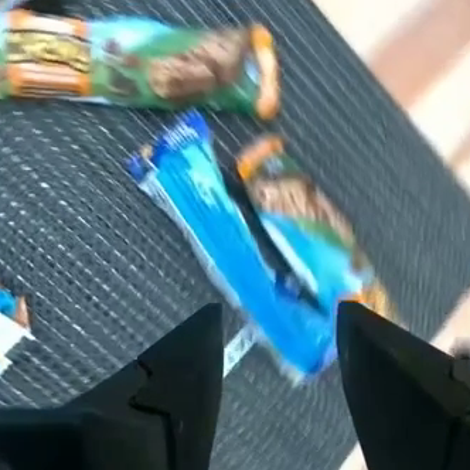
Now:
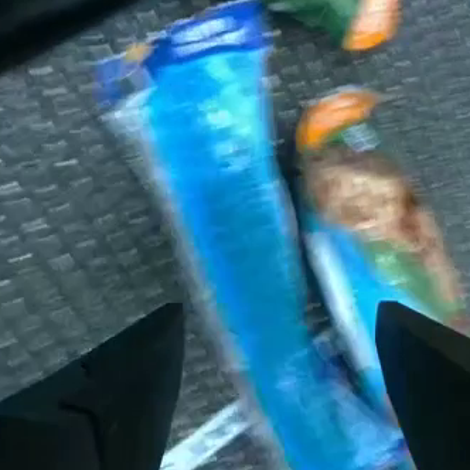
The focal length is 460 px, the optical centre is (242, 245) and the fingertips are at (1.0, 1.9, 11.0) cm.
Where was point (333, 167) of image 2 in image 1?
[262, 184]
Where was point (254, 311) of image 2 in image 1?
[239, 269]
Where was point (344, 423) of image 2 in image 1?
[305, 321]
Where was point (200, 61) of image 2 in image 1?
[179, 151]
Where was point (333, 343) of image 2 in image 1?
[296, 282]
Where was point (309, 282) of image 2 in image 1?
[268, 246]
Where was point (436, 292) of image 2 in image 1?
[339, 238]
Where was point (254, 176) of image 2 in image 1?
[220, 200]
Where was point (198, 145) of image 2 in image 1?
[188, 192]
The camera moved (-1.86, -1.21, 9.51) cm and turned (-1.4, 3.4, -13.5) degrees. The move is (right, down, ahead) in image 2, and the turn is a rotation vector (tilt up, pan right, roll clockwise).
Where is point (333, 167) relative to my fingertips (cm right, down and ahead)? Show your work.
In image 1: (262, 184)
Lens distortion: small
With the camera's turn undone = (262, 184) rotated by (1.4, -3.4, 13.5) degrees = (250, 176)
Disparity in x = 250 - 333 = -83 px
Pixels from centre = 250 - 242 = 8 px
Depth = (focal length × move right - pixels from centre × move ahead) / disparity = (460 × (-1.86) - 8 × 9.51) / (-83) = (-855.6 - 76.08) / (-83) = -931.68 / (-83) = 11.2 cm
Right of the camera = (x - centre x) × depth / focal length = (333 - 242) × 11.2 / 460 = 2.2 cm
Down from the camera = (y - centre y) × depth / focal length = (167 - 245) × 11.2 / 460 = -1.9 cm
From the fingertips = (right, down, depth) - fingertips = (2.2, -1.9, 11.2) - (1.0, 1.9, 11.0) = (1.2, -3.8, 0.2) cm
Would the fingertips close on that exact spot? no
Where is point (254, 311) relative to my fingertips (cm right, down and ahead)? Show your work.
In image 1: (239, 269)
Lens distortion: small
With the camera's turn undone = (239, 269) rotated by (1.4, -3.4, 13.5) degrees = (208, 253)
Disparity in y = 253 - 311 = -58 px
Pixels from centre = 253 - 245 = 8 px
Depth = (focal length × move down - pixels from centre × move ahead) / disparity = (460 × (-1.21) - 8 × 9.51) / (-58) = (-556.6 - 76.08) / (-58) = -632.68 / (-58) = 10.9 cm
Right of the camera = (x - centre x) × depth / focal length = (254 - 242) × 10.9 / 460 = 0.3 cm
Down from the camera = (y - centre y) × depth / focal length = (311 - 245) × 10.9 / 460 = 1.6 cm
From the fingertips = (right, down, depth) - fingertips = (0.3, 1.6, 10.9) - (1.0, 1.9, 11.0) = (-0.7, -0.3, -0.1) cm
Would the fingertips close on that exact spot? yes
